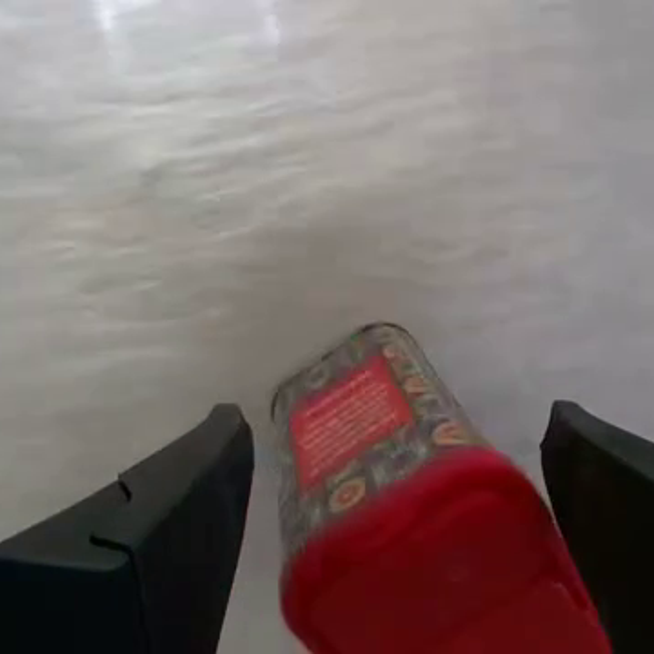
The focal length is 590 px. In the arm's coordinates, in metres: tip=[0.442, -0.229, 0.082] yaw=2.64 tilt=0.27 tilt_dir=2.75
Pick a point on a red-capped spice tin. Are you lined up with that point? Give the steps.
Red-capped spice tin: pixel (355, 415)
Going straight down, the gripper lands at: (395, 435)
Offset right in the picture ≈ -0.001 m
Offset up in the picture ≈ -0.008 m (measured parallel to the ground, though from here the point appears above the landing spot)
Picture right, in the arm's axes = (cos(yaw), sin(yaw)) = (cos(2.64), sin(2.64)) = (-0.877, 0.481)
Picture up, in the arm's axes = (-sin(yaw), cos(yaw)) = (-0.481, -0.877)
Move = offset right × picture right + offset up × picture up = -0.001 × (-0.877, 0.481) + (-0.008) × (-0.481, -0.877) = (0.005, 0.007) m
Goal = tip + move = (0.442, -0.229) + (0.005, 0.007) = (0.447, -0.222) m
Distance to move = √(0.005² + 0.007²) = 0.009 m
Lined up (within 0.02 m)? 0.009 < 0.02, so yes
